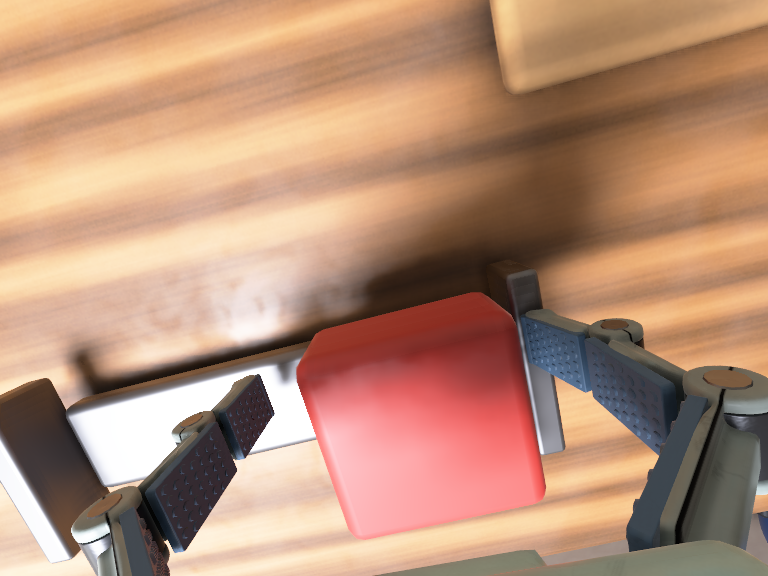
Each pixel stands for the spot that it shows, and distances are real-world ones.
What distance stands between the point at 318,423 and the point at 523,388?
0.267ft

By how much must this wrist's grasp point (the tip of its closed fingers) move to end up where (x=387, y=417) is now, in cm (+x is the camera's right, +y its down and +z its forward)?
(-0.5, 1.3, -3.8)

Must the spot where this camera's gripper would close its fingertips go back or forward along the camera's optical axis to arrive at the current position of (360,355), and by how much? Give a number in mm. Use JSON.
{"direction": "back", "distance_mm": 41}

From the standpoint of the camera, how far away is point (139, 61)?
0.582ft

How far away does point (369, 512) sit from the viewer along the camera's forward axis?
0.138 metres

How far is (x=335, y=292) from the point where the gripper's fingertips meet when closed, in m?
0.064

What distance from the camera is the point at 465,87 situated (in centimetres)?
18.0

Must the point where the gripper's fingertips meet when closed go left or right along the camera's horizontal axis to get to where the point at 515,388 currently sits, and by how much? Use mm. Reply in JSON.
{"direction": "right", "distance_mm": 44}

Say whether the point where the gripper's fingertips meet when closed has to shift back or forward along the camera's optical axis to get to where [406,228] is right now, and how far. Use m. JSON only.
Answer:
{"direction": "forward", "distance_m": 0.031}

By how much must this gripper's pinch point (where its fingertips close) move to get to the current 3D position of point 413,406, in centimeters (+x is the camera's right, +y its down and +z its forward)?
(0.5, 0.8, -3.9)

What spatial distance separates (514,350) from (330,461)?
86mm

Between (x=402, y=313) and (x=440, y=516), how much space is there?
0.087 meters

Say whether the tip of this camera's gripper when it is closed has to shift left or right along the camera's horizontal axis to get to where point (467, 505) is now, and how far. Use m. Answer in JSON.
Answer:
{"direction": "right", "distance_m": 0.029}

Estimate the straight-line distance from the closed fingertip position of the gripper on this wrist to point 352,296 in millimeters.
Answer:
58

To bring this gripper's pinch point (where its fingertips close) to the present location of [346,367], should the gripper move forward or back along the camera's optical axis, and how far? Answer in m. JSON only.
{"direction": "back", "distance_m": 0.042}

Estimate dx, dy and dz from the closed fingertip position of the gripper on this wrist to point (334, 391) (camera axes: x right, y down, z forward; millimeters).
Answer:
(-25, 2, -40)

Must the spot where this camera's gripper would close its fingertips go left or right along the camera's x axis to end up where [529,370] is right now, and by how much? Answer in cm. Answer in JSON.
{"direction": "right", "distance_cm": 6.5}

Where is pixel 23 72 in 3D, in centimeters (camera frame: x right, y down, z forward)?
(-19.6, -11.7, 17.8)

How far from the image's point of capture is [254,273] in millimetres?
203

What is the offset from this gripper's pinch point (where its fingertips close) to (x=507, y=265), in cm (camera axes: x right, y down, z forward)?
(5.7, -5.0, 0.1)
